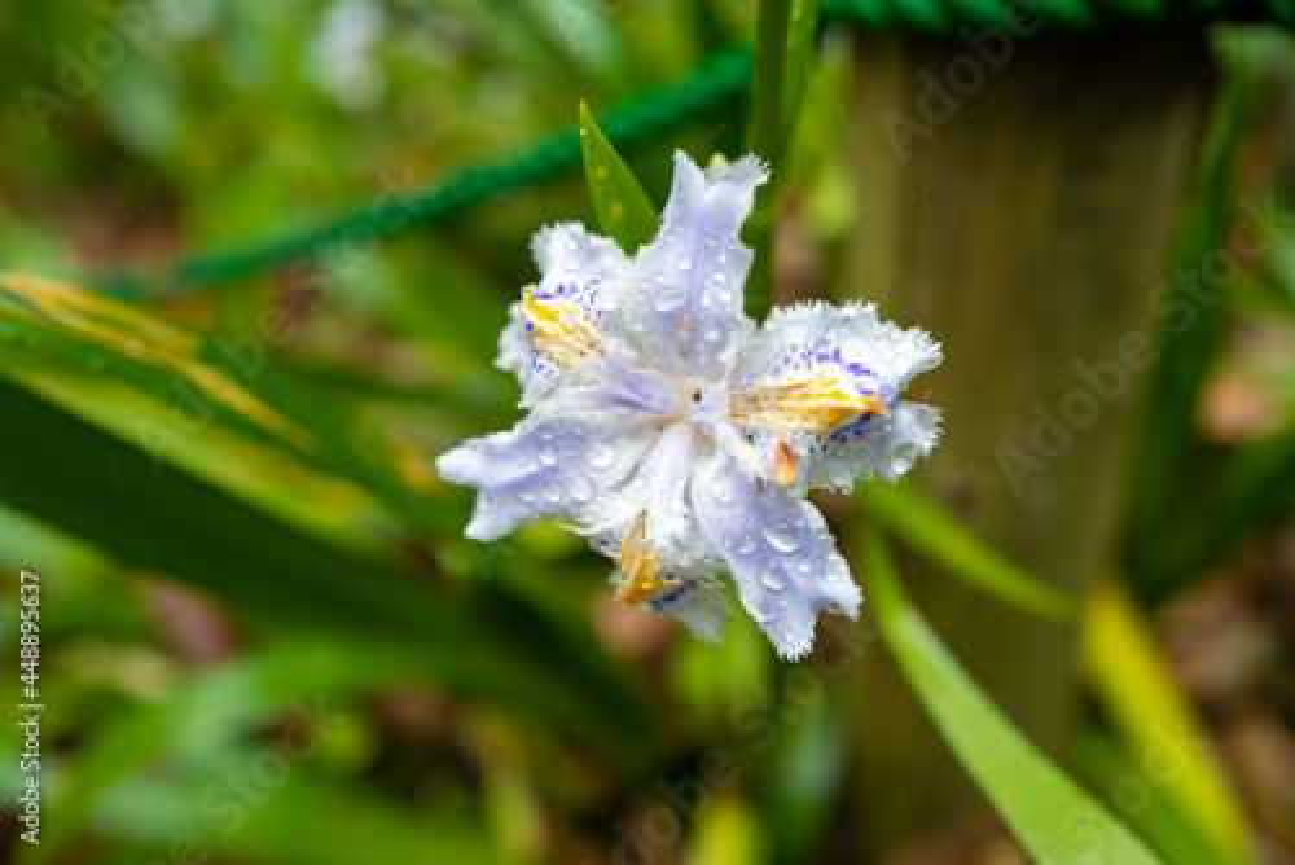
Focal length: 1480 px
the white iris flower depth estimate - 15.4cm
